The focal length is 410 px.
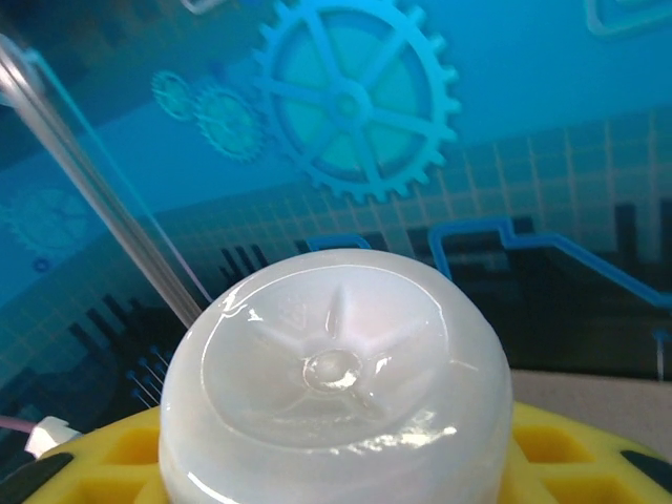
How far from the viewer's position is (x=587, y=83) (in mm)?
410

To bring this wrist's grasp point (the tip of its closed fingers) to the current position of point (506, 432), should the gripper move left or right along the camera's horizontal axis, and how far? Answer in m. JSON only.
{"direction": "right", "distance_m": 0.023}

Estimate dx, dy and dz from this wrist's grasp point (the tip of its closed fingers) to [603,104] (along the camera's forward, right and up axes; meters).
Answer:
(0.322, 0.270, 0.190)

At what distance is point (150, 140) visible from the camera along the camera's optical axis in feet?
2.429

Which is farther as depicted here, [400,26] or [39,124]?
[39,124]

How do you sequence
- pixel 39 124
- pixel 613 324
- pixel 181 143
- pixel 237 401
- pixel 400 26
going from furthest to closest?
pixel 39 124 → pixel 181 143 → pixel 613 324 → pixel 400 26 → pixel 237 401

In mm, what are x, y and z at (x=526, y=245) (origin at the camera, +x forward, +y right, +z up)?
(548, 253, 15)

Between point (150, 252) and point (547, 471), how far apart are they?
3.267ft

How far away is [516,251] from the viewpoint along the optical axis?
0.560 metres

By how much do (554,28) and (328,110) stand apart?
27.7 cm

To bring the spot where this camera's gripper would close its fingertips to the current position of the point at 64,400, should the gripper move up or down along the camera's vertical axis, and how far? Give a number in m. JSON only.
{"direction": "down", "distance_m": 0.246}

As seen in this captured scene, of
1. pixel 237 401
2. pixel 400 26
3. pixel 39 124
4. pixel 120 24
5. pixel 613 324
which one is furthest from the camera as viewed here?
pixel 39 124

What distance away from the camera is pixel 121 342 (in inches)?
35.10

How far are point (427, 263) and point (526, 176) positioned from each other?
0.199 metres

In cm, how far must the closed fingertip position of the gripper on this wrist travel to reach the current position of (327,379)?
3.0

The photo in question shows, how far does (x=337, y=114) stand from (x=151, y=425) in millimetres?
531

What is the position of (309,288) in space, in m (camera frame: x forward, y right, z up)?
(0.079, -0.005, -0.006)

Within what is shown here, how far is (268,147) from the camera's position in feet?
2.088

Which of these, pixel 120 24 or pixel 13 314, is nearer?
pixel 120 24

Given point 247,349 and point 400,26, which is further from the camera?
point 400,26

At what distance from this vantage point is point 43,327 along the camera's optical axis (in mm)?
772

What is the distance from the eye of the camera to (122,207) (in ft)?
2.932

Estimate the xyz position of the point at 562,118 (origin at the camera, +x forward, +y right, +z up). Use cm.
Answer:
(44.0, 24.2, 14.9)

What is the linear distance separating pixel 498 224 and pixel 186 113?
0.512m

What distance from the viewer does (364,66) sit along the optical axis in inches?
19.68

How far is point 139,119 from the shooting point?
2.363 feet

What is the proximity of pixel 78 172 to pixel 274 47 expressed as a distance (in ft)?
1.781
